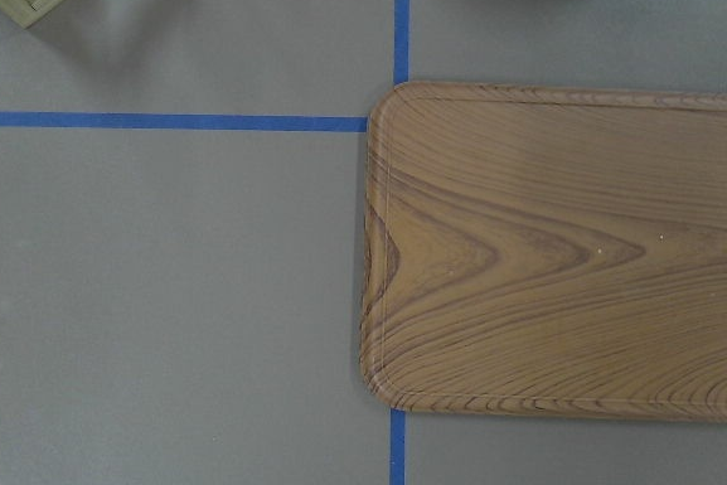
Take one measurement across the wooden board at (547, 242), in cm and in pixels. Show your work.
Actual span ~ 21.4 cm
Endpoints: (542, 415), (553, 89)
Apparent span = sqrt((553 - 542)**2 + (415 - 89)**2) = 326 px
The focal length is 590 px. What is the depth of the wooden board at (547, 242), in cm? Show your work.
Depth = focal length * actual span / apparent span = 590 * 21.4 / 326 = 38.7 cm
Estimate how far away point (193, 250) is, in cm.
39.3
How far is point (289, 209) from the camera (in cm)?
39.4
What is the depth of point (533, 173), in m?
0.384
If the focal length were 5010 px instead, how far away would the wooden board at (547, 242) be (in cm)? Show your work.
Depth = focal length * actual span / apparent span = 5010 * 21.4 / 326 = 328.9 cm
